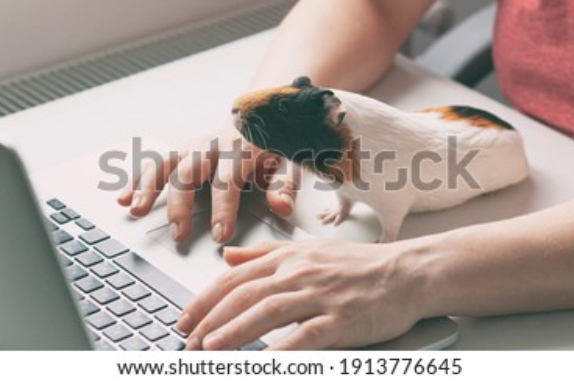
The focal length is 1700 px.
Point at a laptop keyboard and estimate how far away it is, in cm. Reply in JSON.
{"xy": [119, 287], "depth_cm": 114.9}
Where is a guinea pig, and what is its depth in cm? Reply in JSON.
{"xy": [382, 148], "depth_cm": 117.0}
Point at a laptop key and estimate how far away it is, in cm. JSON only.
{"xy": [155, 278], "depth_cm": 116.0}
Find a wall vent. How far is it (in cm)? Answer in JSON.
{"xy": [125, 61], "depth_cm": 157.4}
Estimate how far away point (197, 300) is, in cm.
111.4
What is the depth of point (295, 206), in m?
1.253
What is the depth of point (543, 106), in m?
1.437
